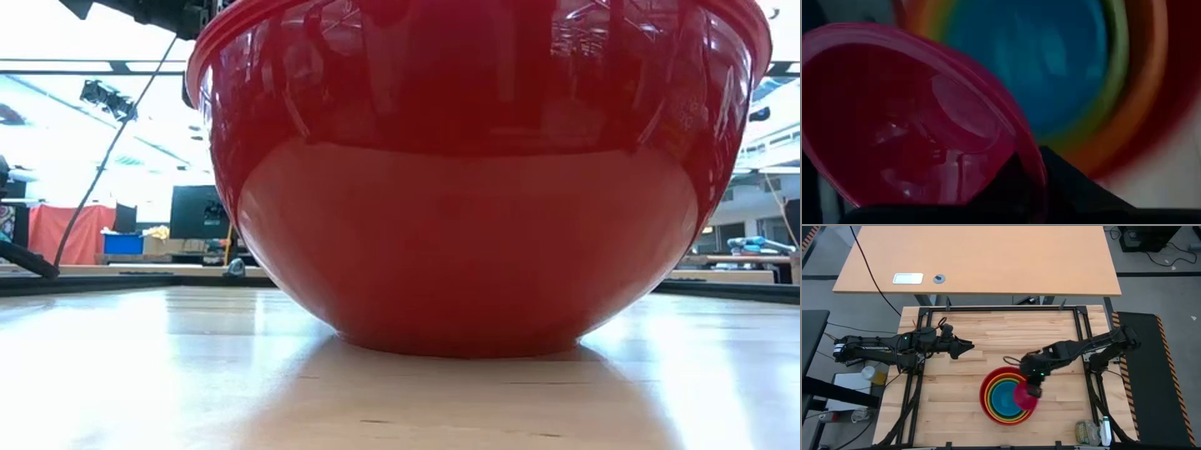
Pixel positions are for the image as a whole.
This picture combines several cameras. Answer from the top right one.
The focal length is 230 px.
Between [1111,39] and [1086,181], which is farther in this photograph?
[1111,39]

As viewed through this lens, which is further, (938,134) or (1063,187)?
(938,134)

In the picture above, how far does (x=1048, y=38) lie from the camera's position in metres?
0.208

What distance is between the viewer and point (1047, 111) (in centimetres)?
20.6

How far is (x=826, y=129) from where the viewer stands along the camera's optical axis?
12.4cm

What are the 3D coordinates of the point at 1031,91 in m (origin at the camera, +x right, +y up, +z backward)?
(0.027, 0.019, -0.211)

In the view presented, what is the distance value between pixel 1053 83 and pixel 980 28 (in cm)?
8.4

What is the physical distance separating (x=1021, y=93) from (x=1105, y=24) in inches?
3.52

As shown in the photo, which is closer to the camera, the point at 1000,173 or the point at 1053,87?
the point at 1000,173

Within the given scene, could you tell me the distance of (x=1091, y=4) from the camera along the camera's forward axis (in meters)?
0.188

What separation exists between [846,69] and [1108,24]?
18.3cm

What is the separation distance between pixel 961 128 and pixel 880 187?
0.058 meters

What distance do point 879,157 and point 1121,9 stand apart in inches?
7.86

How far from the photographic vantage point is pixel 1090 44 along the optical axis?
19.4cm

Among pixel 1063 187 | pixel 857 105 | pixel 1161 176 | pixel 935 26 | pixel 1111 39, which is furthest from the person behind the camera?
pixel 1161 176

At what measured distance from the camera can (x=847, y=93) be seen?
0.401 ft

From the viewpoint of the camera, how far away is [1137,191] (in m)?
0.251

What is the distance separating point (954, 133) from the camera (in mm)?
135

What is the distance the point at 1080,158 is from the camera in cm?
18.8

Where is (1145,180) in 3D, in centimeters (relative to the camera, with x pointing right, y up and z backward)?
(15.7, -7.5, -24.7)

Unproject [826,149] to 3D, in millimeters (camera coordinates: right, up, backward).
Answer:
(-93, -20, -125)

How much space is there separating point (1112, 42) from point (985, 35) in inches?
4.33

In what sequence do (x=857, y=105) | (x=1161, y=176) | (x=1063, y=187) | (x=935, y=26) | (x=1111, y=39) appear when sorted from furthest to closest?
(x=1161, y=176)
(x=935, y=26)
(x=1111, y=39)
(x=857, y=105)
(x=1063, y=187)
